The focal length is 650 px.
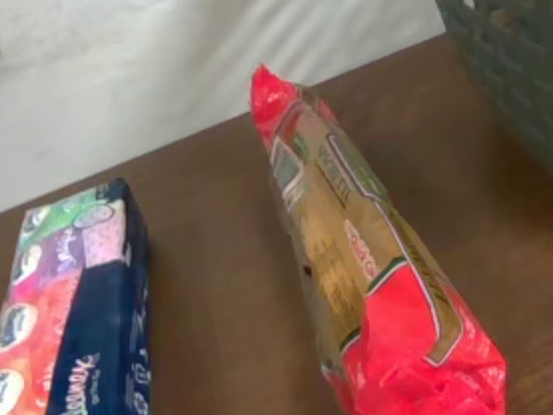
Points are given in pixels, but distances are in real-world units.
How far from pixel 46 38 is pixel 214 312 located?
30.9 centimetres

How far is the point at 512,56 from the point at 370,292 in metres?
0.149

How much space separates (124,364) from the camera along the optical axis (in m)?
0.325

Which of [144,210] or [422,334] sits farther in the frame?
[144,210]

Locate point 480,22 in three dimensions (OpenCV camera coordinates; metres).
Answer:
(0.115, -0.104, 0.350)

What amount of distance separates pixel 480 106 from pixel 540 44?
0.202 metres

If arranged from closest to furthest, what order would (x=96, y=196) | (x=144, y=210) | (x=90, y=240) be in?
(x=90, y=240) < (x=96, y=196) < (x=144, y=210)

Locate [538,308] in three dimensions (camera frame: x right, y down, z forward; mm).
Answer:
(130, 50, 316)

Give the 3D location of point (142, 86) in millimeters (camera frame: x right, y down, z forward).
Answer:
(-122, -112, 603)

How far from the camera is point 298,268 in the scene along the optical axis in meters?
0.410

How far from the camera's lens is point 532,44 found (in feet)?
0.955

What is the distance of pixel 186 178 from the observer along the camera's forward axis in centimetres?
56.2

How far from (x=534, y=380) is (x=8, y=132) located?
498 mm

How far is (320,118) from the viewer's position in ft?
1.346

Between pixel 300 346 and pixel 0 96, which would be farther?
pixel 0 96

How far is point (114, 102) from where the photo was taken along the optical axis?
607 mm

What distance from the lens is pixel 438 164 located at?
0.446 m

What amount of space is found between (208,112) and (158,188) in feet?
0.337

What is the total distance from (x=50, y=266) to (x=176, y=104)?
25.7 cm

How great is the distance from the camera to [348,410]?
285 millimetres

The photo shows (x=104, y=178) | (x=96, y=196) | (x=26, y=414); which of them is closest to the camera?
(x=26, y=414)

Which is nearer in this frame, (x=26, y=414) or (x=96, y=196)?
(x=26, y=414)

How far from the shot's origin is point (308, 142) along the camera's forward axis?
1.312 ft
